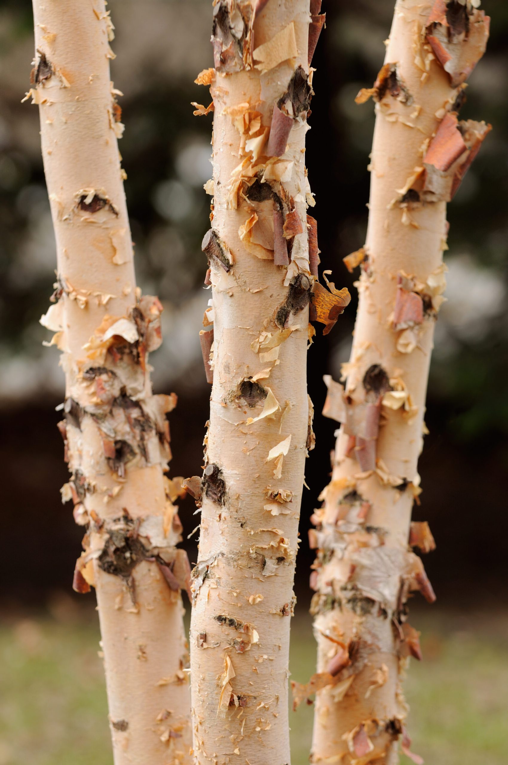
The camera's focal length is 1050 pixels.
How long is the curled bark flake @ (451, 156), measured along its longest visible side? Roughly is fine.

6 cm

